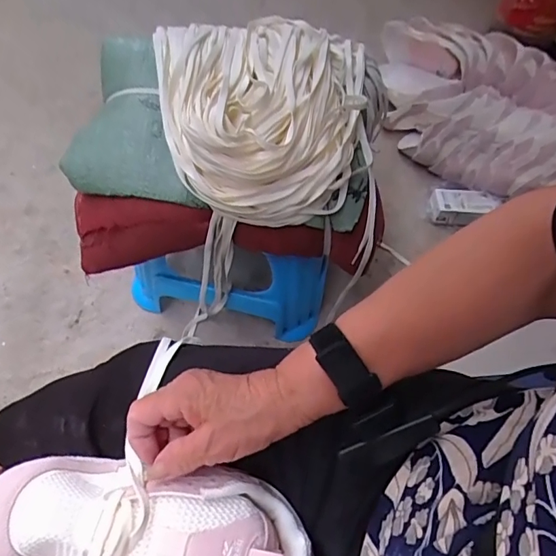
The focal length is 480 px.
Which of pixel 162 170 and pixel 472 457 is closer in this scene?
pixel 472 457

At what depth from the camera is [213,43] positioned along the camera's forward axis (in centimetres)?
59.8

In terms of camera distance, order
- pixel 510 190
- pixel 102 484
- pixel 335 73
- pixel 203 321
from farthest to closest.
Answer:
pixel 510 190 → pixel 203 321 → pixel 335 73 → pixel 102 484

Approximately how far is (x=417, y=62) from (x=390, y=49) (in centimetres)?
10.0

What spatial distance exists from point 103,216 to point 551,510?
49.5 centimetres

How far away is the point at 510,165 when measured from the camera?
91.0cm

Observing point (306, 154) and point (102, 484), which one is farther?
point (306, 154)

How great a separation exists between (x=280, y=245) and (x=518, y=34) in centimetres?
120.3

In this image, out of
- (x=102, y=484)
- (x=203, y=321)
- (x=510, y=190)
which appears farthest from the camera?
(x=510, y=190)

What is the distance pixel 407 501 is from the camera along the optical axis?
305 millimetres

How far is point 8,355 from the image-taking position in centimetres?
75.1

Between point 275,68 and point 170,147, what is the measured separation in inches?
6.02

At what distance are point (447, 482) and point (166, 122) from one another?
1.474 ft

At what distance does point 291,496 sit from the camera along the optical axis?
14.36 inches

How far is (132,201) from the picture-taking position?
533 millimetres

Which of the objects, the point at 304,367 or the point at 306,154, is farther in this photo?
the point at 306,154

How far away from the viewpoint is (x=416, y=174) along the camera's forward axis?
100.9 centimetres

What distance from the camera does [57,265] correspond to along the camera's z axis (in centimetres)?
84.3

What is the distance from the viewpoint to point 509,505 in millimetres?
235

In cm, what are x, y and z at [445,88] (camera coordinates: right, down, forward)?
(35.7, -40.5, 103.0)

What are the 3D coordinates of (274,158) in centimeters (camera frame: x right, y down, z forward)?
(-0.4, -12.2, 49.1)

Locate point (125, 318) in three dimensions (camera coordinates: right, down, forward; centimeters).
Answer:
(-25.6, 6.8, 80.1)

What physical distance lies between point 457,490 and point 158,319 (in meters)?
0.602
